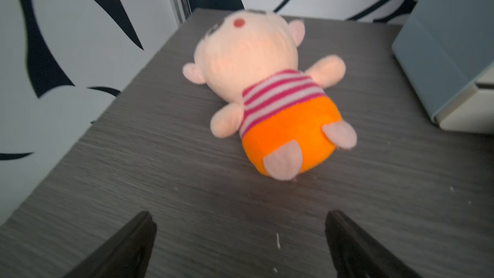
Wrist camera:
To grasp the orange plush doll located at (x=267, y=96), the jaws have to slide right.
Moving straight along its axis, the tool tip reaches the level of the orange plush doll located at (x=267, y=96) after 3.5 in.
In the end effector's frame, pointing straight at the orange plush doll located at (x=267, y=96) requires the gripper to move up.
